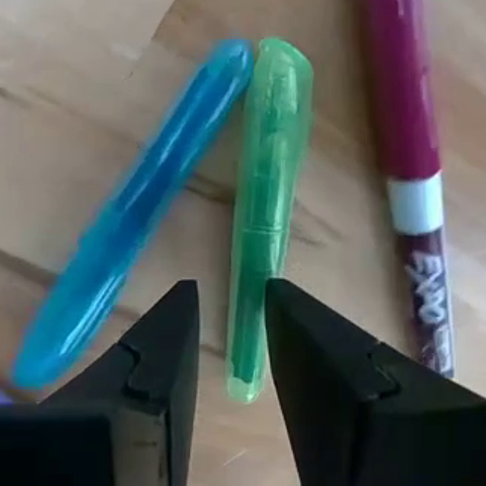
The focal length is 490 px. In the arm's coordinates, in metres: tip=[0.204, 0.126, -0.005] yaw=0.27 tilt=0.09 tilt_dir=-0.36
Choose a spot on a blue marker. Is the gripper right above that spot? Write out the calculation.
Blue marker: pixel (138, 215)
Going straight down, the gripper lands at: (230, 282)
Error right in the picture ≈ -0.021 m
Error up in the picture ≈ 0.018 m
Picture right, in the arm's axes = (cos(yaw), sin(yaw)) = (cos(0.27), sin(0.27)) = (0.964, 0.267)
Picture up, in the arm's axes = (-sin(yaw), cos(yaw)) = (-0.267, 0.964)
Move = error right × picture right + error up × picture up = -0.021 × (0.964, 0.267) + 0.018 × (-0.267, 0.964) = (-0.025, 0.012) m
New position = tip + move = (0.204, 0.126) + (-0.025, 0.012) = (0.179, 0.138) m
Length of the move = √((-0.025)² + 0.012²) = 0.028 m
Lined up (within 0.02 m)? 0.028 ≥ 0.02, so no
